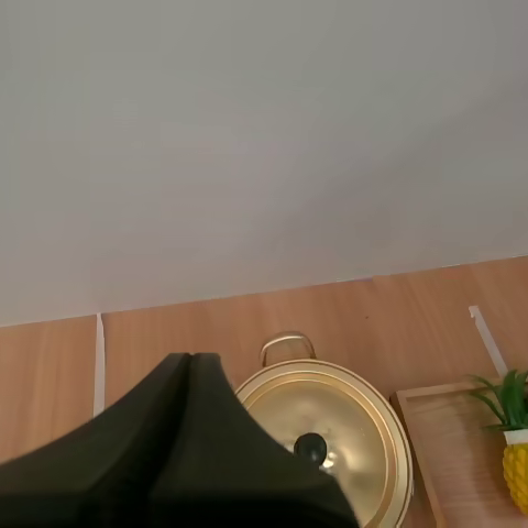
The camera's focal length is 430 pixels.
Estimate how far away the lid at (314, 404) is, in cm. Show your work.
Actual size ≈ 20.7 cm
Opposite edges: (261, 352), (410, 497)
Size in pixels = √((410 - 261)² + (497 - 352)²) = 208 px
Depth = focal length · actual size / size in pixels = 430 · 20.7 / 208 = 42.8 cm
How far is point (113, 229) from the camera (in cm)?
40.1
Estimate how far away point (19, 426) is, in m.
0.47
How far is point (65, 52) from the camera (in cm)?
24.9
